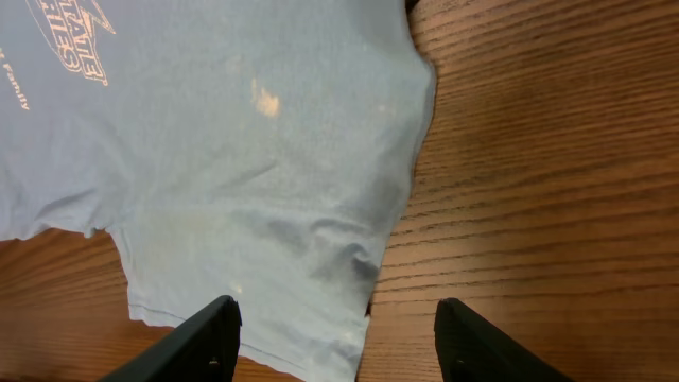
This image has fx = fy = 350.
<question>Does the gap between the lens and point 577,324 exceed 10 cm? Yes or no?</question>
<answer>Yes</answer>
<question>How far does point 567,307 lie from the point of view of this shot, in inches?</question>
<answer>7.2 in</answer>
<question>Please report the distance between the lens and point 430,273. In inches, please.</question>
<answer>7.9 in</answer>
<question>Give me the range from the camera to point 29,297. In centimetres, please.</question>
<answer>34.7 cm</answer>
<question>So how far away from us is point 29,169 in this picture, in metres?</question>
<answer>0.280 m</answer>
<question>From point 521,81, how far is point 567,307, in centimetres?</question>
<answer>12.3 cm</answer>
